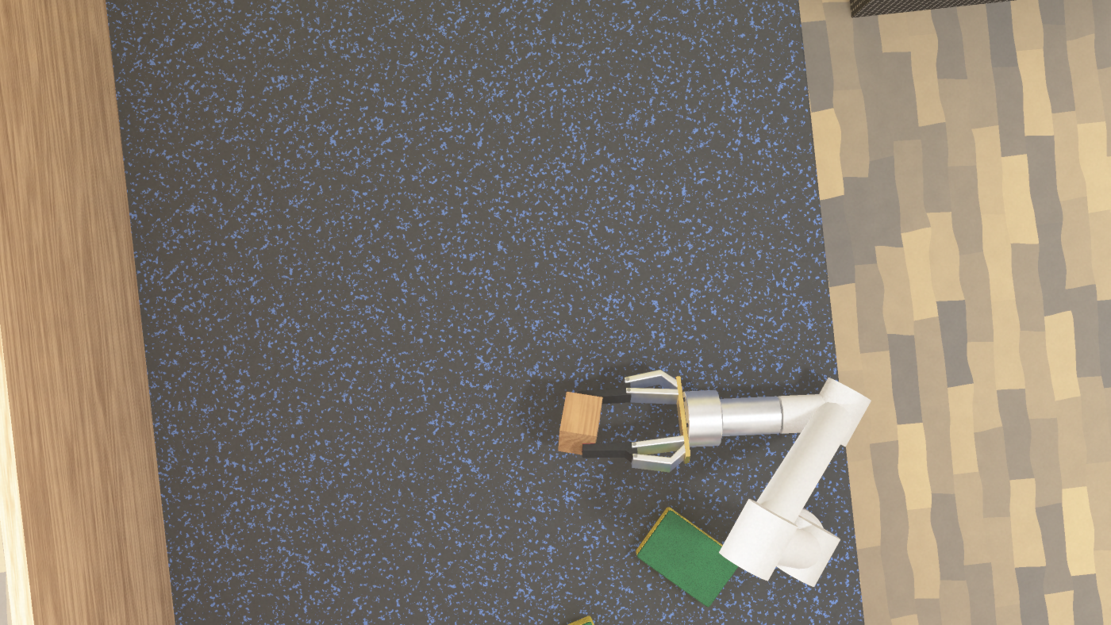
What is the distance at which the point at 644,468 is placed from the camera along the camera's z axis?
178.2cm

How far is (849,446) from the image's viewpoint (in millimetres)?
2504

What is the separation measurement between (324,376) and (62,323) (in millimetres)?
390

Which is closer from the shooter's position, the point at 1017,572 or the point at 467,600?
the point at 467,600

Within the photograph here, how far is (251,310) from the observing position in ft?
6.165

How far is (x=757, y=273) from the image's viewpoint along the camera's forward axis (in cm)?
188.3

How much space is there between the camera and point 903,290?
2501 mm

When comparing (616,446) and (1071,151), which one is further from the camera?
(1071,151)

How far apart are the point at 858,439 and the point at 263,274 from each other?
110.2 centimetres

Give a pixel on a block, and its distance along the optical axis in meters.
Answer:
[579,422], 1.770 meters

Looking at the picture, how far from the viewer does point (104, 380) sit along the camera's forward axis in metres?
1.697

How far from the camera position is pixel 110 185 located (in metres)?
1.807

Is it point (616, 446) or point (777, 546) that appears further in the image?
point (616, 446)

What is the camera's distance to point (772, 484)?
1.630 m

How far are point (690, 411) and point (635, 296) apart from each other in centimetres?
18.3

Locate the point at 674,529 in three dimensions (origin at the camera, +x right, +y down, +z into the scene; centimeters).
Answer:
(14.6, 26.7, 185.2)

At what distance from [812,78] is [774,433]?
0.887 metres

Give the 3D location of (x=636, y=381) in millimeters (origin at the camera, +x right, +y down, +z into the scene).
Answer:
(97, 83, 1820)
